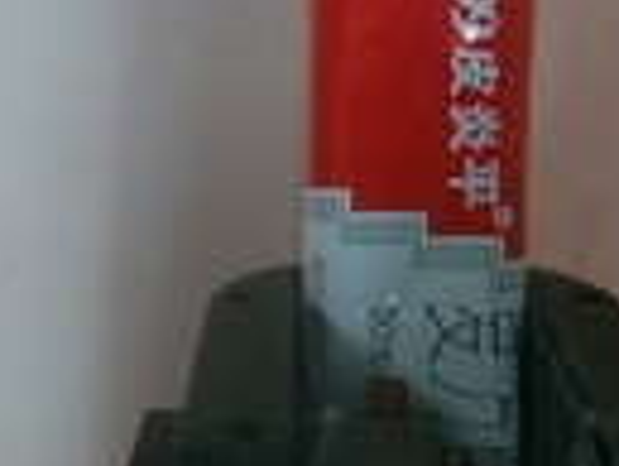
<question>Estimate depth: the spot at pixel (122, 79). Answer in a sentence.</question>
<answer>The z-distance from the camera to the spot at pixel (122, 79) is 5.8 inches.</answer>
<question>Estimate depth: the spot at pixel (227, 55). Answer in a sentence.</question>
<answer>The z-distance from the camera to the spot at pixel (227, 55) is 5.9 inches.</answer>
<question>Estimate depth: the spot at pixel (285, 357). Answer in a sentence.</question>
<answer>The z-distance from the camera to the spot at pixel (285, 357) is 3.5 inches.</answer>
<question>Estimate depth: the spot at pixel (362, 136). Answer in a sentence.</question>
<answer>The z-distance from the camera to the spot at pixel (362, 136) is 3.7 inches.</answer>
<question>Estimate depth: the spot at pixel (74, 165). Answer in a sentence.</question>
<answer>The z-distance from the camera to the spot at pixel (74, 165) is 5.8 inches.</answer>
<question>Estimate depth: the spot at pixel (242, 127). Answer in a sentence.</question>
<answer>The z-distance from the camera to the spot at pixel (242, 127) is 6.0 inches.</answer>
